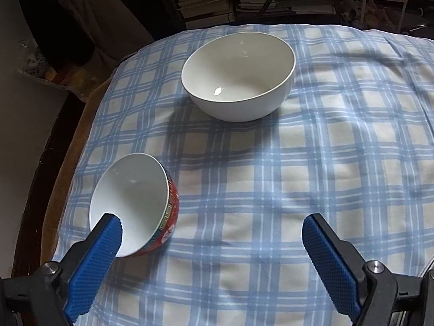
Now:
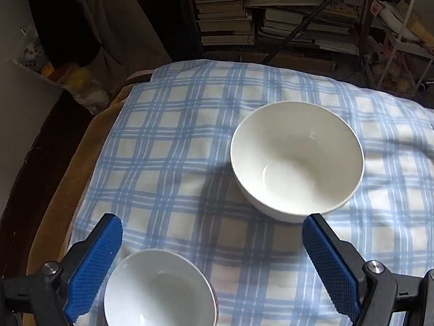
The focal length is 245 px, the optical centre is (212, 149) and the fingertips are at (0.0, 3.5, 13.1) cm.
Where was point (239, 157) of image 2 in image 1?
[193, 81]
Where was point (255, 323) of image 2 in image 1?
[218, 219]
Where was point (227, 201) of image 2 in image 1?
[191, 121]
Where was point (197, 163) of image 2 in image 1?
[167, 98]
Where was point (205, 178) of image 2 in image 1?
[173, 109]
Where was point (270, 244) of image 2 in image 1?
[227, 145]
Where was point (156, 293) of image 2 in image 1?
[130, 201]
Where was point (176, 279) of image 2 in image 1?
[146, 184]
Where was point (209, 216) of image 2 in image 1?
[175, 135]
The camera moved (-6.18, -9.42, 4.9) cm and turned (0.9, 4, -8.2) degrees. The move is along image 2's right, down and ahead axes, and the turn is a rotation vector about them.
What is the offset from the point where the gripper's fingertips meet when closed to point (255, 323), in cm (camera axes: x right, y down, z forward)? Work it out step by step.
In image 1: (218, 219)
Lens distortion: too large to triangulate
Depth by eye ≈ 19.0 cm
Right of the camera ≈ 4.1 cm
Down from the camera ≈ 16.8 cm
Offset = (right, down, depth) − fingertips = (4.1, 16.8, 19.0) − (0.0, 3.5, 13.1) = (4.1, 13.3, 5.9) cm
Between the fingers? no
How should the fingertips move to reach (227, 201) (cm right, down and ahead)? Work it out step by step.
In image 1: (191, 121)
Lens distortion: small
Corrected for the turn = (191, 121) rotated by (-0.9, -4, 8.2) degrees = (178, 121)
Disparity in y = 121 − 201 = -80 px
Pixels from centre = 121 − 149 = -28 px
Depth = (focal length × move down − pixels from centre × move ahead) / disparity = (245 × (-9.42) − (-28) × 4.9) / (-80) = (-2307.9 − (-137.2)) / (-80) = -2170.7 / (-80) = 27.1 cm
Right of the camera ≈ 1.7 cm
Down from the camera ≈ 5.9 cm
Offset = (right, down, depth) − fingertips = (1.7, 5.9, 27.1) − (0.0, 3.5, 13.1) = (1.7, 2.4, 14.0) cm
Between the fingers? no
